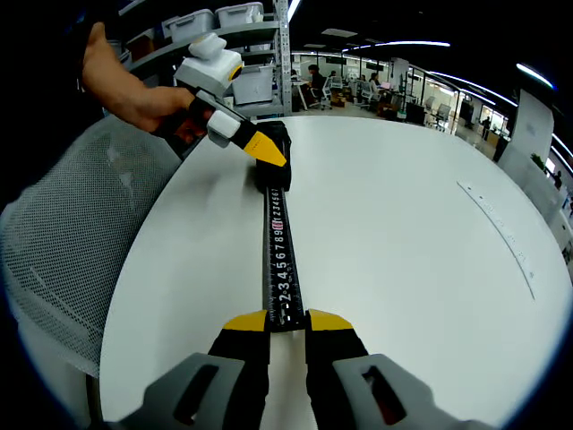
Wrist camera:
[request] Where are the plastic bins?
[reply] The plastic bins are on the metal shelves at the back left.
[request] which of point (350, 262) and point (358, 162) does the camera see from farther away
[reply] point (358, 162)
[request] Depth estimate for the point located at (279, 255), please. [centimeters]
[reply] roughly 15.4cm
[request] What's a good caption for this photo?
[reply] Two yellow-tipped grippers handle a black tape measure on a white table in an office.
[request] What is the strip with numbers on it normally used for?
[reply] Measuring lengths
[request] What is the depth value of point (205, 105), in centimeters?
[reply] roughly 17.7cm
